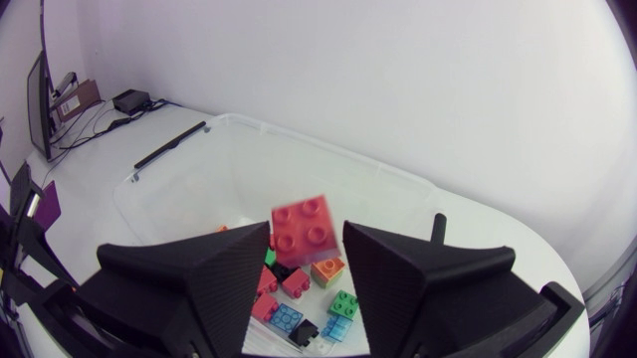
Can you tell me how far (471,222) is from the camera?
14.58 inches

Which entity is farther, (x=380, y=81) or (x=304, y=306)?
(x=380, y=81)

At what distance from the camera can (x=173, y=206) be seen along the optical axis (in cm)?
23.7

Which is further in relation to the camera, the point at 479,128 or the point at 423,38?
the point at 479,128

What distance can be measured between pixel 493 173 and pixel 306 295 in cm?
45.3

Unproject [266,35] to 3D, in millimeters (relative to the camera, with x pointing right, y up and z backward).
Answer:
(-97, 299, -442)

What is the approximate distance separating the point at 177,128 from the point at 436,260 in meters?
0.711

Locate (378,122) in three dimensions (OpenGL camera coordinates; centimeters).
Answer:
(14.6, 9.4, -45.5)

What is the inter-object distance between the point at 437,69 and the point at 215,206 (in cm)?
44.0

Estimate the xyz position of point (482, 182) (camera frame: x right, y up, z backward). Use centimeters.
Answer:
(39.1, -3.4, -40.3)

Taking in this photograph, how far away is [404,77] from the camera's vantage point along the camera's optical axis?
1.236ft

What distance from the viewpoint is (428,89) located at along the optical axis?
36.8cm

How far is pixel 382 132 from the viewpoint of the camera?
18.25 inches

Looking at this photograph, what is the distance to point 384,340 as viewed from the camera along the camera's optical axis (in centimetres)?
6.8

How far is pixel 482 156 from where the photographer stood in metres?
0.376

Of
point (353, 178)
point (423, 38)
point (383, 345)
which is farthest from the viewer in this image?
point (423, 38)

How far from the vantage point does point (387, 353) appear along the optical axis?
0.063 m

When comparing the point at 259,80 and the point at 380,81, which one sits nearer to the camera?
the point at 380,81

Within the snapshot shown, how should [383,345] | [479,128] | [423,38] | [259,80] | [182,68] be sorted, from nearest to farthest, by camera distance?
[383,345], [423,38], [479,128], [259,80], [182,68]

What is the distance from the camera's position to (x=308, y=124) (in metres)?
0.537

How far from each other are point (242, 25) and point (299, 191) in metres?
0.434

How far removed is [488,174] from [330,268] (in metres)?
0.404

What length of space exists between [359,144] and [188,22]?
60.1 cm
